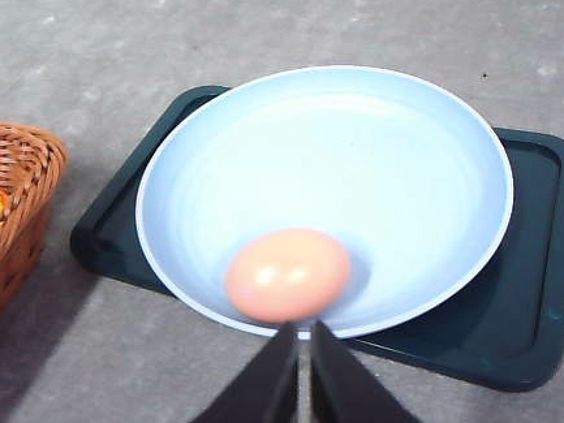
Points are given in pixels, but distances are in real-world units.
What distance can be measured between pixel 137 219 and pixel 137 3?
304 mm

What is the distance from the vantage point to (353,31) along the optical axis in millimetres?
461

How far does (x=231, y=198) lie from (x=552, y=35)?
26.7 cm

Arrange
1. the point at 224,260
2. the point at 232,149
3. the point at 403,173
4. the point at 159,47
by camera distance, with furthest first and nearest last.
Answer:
1. the point at 159,47
2. the point at 232,149
3. the point at 403,173
4. the point at 224,260

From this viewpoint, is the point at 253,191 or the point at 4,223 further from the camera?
the point at 253,191

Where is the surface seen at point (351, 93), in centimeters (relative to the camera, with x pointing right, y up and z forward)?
(4.4, 7.6, 37.4)

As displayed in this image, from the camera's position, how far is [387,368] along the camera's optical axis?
0.274 m

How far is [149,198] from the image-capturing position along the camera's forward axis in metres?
0.325

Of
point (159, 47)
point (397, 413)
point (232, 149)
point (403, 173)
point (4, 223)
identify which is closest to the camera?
point (397, 413)

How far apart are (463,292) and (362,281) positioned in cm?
4.9

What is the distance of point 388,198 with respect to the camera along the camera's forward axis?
0.329m

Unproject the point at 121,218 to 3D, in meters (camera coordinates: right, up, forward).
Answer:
(-0.095, -0.004, 0.355)

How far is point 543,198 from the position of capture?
0.319m

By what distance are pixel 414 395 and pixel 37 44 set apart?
431 mm

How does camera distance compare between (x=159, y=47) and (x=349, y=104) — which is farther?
(x=159, y=47)

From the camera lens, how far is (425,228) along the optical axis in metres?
0.311

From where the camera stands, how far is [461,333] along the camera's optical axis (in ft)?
0.897

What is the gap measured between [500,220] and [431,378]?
8.1 cm

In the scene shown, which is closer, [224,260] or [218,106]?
[224,260]

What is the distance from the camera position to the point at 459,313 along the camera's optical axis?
11.06 inches

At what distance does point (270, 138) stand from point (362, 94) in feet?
0.214

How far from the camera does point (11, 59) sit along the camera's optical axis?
0.502 m

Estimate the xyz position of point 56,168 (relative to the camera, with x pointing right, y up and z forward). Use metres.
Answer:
(-0.116, 0.022, 0.309)
